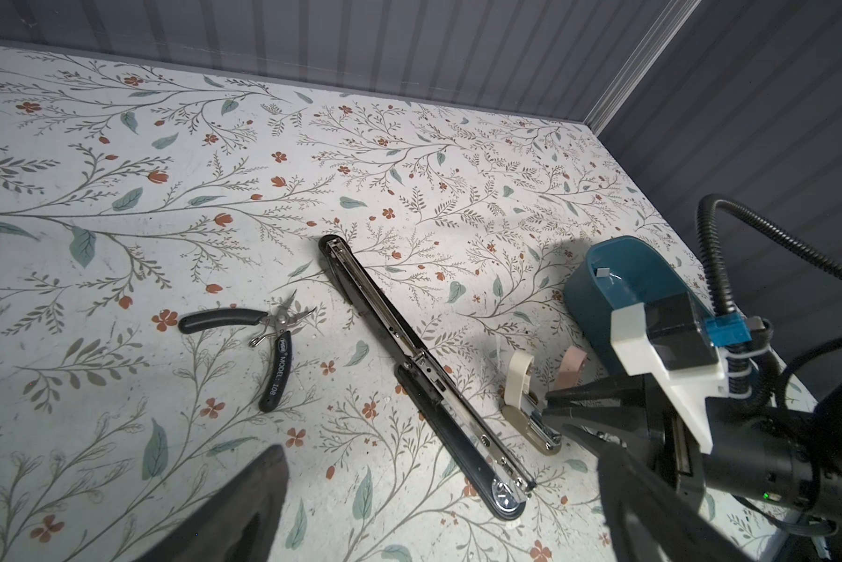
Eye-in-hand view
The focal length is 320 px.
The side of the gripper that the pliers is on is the left.
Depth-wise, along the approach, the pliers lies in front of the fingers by 157 mm.
